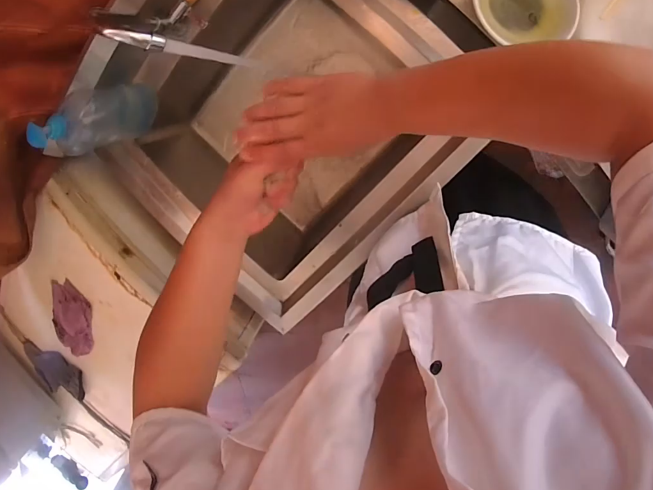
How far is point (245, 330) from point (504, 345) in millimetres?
608

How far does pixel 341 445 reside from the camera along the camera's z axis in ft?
0.741

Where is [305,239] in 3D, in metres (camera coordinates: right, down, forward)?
(-0.049, -0.013, 0.921)

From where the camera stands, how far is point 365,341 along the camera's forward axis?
28.6 cm

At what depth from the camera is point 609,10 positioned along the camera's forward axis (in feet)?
1.280

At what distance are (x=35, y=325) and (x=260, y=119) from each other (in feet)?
2.767

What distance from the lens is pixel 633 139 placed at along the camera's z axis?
0.167 m

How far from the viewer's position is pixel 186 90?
838mm

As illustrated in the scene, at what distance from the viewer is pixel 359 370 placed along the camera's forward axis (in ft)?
0.879

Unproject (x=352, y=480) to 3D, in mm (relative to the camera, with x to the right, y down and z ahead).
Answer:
(12, 147, 211)

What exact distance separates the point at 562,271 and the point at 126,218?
768mm

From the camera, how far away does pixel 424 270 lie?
0.448 metres

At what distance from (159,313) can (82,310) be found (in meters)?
0.402

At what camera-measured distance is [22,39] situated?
1.454 ft

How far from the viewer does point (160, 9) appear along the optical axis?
531 millimetres

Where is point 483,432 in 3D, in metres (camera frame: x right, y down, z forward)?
(0.079, 0.101, 0.178)
